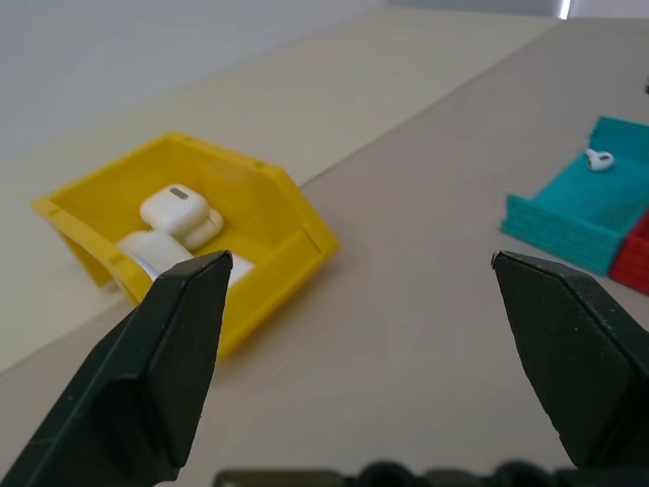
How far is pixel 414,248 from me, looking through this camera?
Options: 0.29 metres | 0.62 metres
0.29 metres
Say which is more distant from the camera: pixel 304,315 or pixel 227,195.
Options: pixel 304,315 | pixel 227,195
pixel 227,195
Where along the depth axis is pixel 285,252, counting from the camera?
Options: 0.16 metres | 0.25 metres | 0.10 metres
0.25 metres
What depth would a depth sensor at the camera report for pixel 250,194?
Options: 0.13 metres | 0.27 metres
0.27 metres
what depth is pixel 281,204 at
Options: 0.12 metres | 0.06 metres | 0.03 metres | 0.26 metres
0.26 metres
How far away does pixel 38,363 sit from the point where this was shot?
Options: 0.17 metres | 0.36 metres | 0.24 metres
0.24 metres
